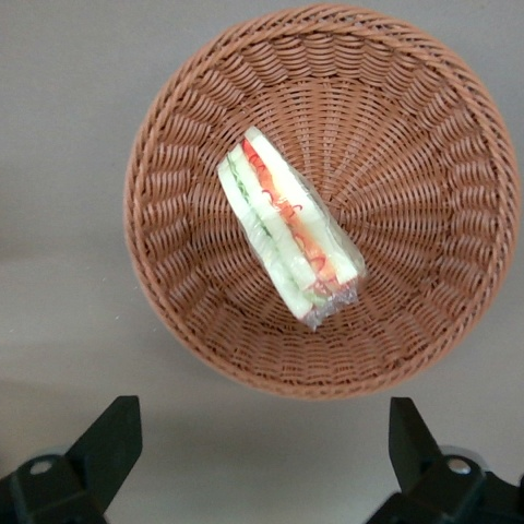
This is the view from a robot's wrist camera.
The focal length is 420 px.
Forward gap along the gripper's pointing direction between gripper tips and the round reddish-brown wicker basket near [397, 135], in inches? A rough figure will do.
8 in.
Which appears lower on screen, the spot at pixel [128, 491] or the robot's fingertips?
The spot at pixel [128, 491].
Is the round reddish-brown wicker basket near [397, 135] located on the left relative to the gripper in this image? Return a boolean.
False
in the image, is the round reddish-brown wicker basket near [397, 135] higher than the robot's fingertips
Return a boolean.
True.
